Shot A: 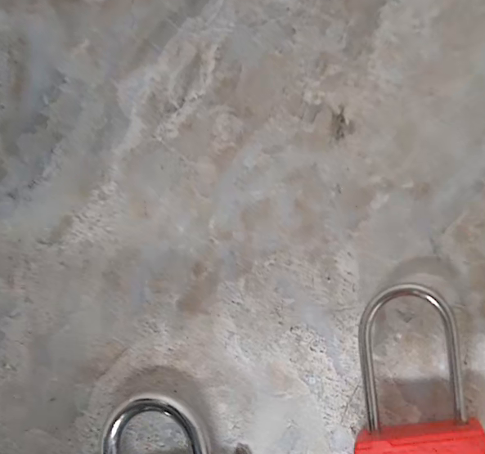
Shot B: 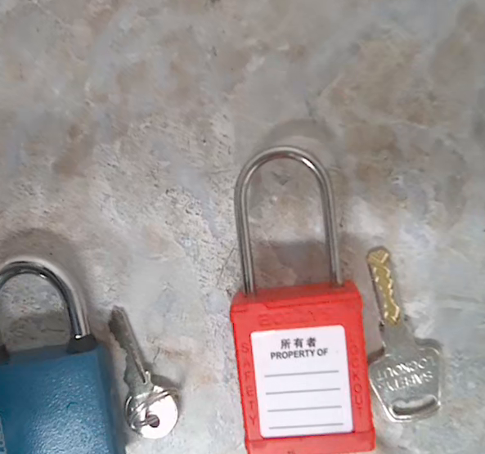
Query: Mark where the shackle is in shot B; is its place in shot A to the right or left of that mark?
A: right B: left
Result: A: right
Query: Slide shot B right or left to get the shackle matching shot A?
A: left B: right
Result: B: right
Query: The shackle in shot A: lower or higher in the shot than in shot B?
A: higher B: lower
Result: B: lower
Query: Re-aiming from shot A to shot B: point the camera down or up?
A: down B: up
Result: A: down
